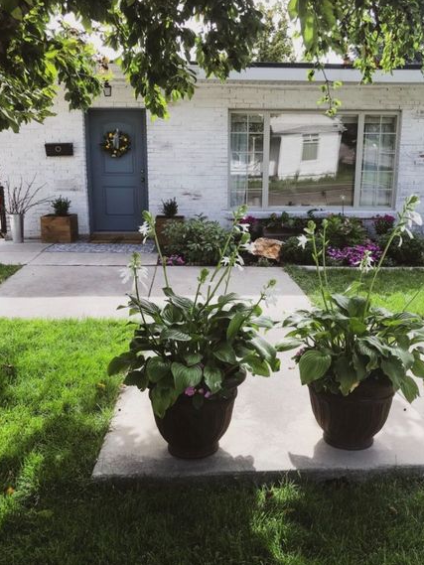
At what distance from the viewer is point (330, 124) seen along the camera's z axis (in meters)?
8.43

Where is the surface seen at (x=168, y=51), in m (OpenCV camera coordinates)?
(-0.31, -1.66, 3.51)

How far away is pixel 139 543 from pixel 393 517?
994 millimetres

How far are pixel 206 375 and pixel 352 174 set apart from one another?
735 cm

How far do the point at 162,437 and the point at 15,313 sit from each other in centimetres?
255

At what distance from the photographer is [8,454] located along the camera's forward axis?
2.32m

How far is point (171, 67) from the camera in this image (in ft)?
12.0

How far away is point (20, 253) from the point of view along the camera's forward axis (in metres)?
7.20

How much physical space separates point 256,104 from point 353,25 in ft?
13.5

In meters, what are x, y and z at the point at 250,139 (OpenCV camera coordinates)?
(0.66, -2.42, 8.33)

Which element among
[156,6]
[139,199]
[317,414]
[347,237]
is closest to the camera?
[317,414]

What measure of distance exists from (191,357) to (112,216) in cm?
709

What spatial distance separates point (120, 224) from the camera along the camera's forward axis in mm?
8866

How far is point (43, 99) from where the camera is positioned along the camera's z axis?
3.71 m

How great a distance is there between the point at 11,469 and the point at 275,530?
1192mm

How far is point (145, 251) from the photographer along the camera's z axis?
7671 mm

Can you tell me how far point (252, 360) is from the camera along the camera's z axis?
7.13ft

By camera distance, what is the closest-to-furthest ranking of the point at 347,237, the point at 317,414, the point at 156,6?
the point at 317,414, the point at 156,6, the point at 347,237

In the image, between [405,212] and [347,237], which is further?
[347,237]

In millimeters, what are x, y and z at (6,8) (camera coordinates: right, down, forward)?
(-575, -766, 1374)

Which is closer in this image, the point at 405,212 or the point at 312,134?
the point at 405,212

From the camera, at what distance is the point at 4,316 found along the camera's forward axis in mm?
4344

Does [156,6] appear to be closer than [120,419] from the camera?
No
